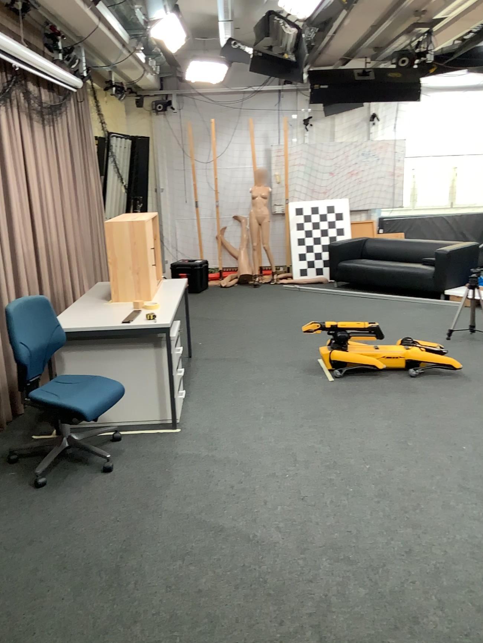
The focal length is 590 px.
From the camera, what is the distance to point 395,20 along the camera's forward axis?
4758mm

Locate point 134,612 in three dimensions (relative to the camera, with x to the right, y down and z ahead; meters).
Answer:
(-0.41, 1.11, 2.26)

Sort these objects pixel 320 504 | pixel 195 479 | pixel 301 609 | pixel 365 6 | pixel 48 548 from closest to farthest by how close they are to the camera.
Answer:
pixel 301 609 → pixel 48 548 → pixel 320 504 → pixel 195 479 → pixel 365 6

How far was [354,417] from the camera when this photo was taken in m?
3.99

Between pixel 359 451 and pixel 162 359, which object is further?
pixel 162 359

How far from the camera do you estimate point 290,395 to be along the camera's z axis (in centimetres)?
442

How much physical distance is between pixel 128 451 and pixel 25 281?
160 cm

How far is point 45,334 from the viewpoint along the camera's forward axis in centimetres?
346

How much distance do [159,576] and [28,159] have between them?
10.8 feet

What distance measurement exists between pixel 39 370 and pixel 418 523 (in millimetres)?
2231

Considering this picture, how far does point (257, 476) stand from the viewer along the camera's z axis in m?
3.27

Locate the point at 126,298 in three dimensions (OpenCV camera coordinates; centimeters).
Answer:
(-84, -17, 431)

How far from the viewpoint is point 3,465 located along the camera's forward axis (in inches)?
136

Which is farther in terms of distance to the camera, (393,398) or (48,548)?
(393,398)

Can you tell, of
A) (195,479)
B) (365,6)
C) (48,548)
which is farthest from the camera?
(365,6)

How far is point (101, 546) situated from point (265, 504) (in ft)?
2.69

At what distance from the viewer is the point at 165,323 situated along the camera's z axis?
3.85m

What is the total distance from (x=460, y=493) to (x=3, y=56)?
3.64 meters

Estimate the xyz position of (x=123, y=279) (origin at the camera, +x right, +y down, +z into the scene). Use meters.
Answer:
(-0.86, -0.31, 4.31)

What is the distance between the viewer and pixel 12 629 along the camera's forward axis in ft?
7.19

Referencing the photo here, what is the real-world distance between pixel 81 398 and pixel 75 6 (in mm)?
2783

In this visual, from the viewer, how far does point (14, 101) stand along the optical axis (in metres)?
4.19

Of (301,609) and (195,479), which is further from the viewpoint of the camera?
(195,479)
